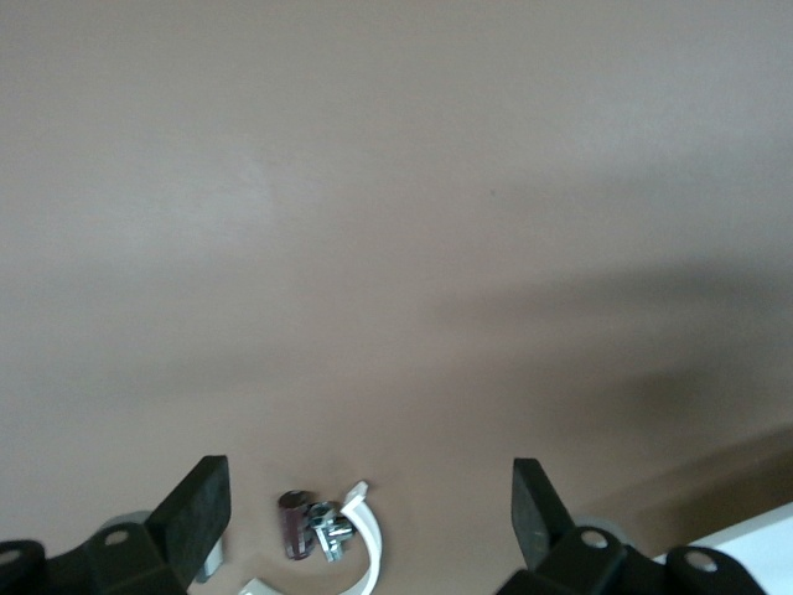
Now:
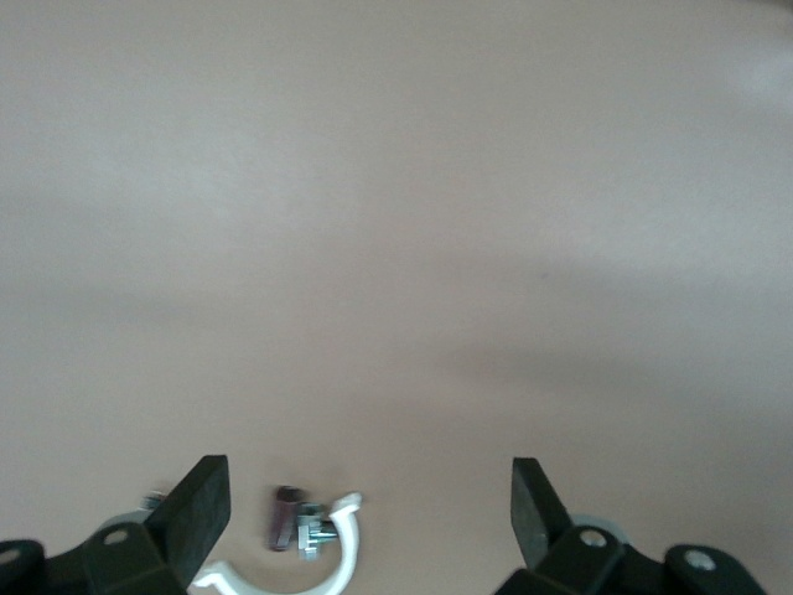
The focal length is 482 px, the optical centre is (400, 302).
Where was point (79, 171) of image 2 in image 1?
out of view
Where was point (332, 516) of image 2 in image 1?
[344, 510]
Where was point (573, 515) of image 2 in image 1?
[607, 449]
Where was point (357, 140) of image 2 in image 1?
[241, 107]
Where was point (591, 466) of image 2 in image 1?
[613, 391]
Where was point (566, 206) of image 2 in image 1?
[495, 104]
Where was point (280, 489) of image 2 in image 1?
[287, 495]
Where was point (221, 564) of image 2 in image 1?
[254, 582]
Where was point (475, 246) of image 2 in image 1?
[405, 182]
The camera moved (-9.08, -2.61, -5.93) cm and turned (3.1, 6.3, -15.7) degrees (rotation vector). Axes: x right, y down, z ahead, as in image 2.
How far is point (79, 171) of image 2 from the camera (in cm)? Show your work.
Match in image 1: out of view, so can't triangulate
Estimated depth ≈ 46.5 cm
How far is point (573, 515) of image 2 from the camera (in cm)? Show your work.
Match in image 1: (607, 449)
Lens distortion: small
Without the rotation = (607, 449) rotated by (-3.1, -6.3, 15.7) degrees = (502, 515)
Disparity in x = 502 - 573 = -71 px
Pixels from centre = 502 - 400 = 102 px
Depth = (focal length * move right - pixels from centre * move ahead) / disparity = (482 * (-9.08) - 102 * (-5.93)) / (-71) = (-4376.56 - (-604.86)) / (-71) = -3771.7 / (-71) = 53.1 cm
